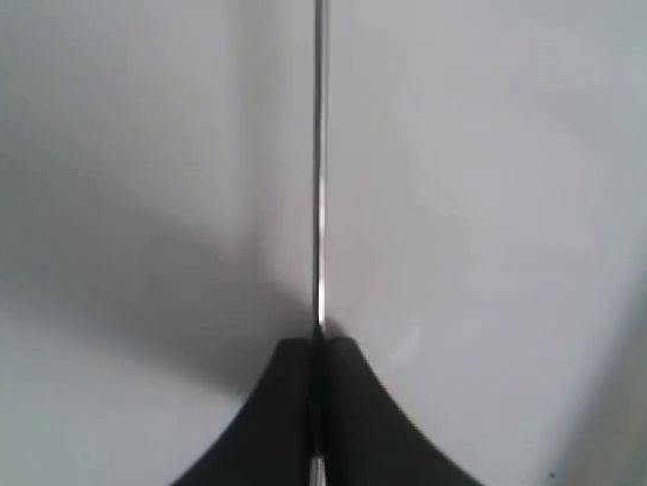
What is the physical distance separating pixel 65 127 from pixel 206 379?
5.8 centimetres

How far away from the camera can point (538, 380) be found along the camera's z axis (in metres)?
0.118

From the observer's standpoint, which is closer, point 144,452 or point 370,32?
point 370,32

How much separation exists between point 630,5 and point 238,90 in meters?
0.067

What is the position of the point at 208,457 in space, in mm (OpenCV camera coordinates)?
(-15, 28, 77)

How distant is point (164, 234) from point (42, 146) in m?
0.028

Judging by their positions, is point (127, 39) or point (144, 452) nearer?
point (127, 39)

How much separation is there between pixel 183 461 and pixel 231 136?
0.074 meters

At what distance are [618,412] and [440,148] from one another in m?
0.063

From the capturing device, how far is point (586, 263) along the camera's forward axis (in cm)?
10.9

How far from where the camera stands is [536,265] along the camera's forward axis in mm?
110

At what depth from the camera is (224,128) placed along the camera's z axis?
106 mm

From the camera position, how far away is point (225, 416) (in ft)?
0.413

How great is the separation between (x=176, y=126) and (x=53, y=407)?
0.229ft

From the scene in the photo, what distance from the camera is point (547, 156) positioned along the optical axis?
10.4 centimetres

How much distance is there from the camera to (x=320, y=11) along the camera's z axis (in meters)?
0.097

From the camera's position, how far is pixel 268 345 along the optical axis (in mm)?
120

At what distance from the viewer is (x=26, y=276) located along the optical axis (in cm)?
11.9

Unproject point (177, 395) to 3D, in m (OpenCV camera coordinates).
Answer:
(-0.031, 0.032, 0.125)

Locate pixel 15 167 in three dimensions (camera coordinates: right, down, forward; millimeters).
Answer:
(-60, -15, 111)

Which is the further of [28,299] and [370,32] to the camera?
[28,299]
